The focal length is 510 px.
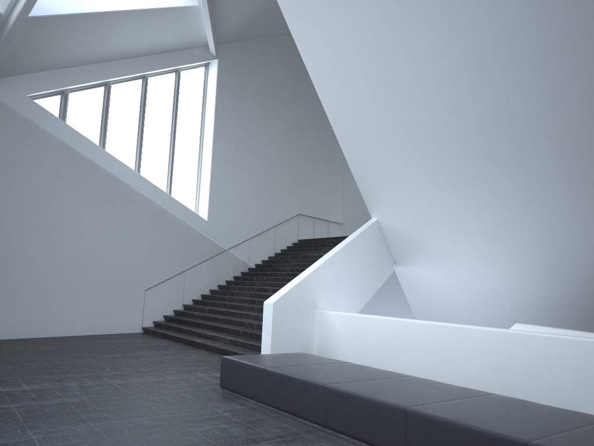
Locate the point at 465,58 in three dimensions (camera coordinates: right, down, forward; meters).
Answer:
(2.82, -2.75, 8.62)

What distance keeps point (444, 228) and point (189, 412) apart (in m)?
8.73

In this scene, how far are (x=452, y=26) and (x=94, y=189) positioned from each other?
10522mm

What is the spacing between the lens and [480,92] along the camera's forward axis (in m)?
8.93

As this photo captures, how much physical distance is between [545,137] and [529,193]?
1.58 metres

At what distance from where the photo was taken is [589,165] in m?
8.48

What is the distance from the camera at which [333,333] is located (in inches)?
442

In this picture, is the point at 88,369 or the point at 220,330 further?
the point at 220,330

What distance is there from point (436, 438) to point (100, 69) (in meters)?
13.9

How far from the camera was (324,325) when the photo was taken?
1149 cm

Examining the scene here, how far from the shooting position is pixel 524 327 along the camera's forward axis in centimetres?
980

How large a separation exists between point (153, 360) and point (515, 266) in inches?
331

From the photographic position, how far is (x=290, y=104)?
21.8m

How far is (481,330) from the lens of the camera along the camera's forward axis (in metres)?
8.33

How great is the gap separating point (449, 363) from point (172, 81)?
13328mm

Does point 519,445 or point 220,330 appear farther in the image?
point 220,330

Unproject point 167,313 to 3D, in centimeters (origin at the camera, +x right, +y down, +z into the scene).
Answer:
(-411, 288, 1632)

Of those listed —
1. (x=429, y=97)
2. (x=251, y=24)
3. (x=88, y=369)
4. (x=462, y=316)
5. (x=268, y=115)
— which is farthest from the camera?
(x=268, y=115)

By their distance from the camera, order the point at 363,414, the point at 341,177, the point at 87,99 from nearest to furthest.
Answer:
the point at 363,414, the point at 87,99, the point at 341,177

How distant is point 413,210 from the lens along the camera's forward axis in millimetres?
13511

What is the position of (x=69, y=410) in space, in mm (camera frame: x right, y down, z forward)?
(-2726, 2253, 6176)

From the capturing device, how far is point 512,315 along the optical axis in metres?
14.0

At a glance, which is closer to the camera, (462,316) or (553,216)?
(553,216)
